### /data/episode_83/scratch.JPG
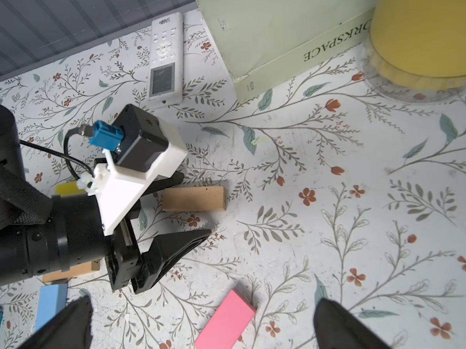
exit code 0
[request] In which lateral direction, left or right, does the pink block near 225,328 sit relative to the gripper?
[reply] Right
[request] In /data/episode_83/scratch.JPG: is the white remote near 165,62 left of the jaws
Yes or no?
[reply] Yes
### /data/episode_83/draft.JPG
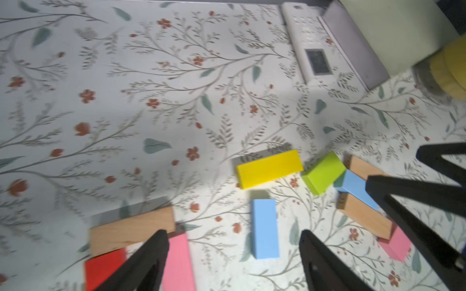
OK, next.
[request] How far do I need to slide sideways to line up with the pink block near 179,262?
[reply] Left by 5.3cm
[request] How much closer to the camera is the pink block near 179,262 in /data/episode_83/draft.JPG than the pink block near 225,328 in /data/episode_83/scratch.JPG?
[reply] 5.9cm
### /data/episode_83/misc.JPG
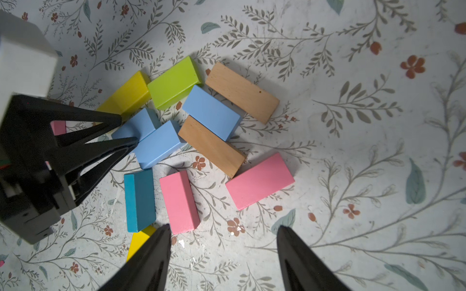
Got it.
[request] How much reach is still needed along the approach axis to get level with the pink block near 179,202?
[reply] Around 7.0cm
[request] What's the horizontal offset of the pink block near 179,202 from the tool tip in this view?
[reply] Left by 5.3cm
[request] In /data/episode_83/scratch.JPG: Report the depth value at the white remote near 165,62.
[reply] Around 35.3cm
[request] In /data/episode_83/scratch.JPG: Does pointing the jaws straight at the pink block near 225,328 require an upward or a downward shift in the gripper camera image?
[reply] Down
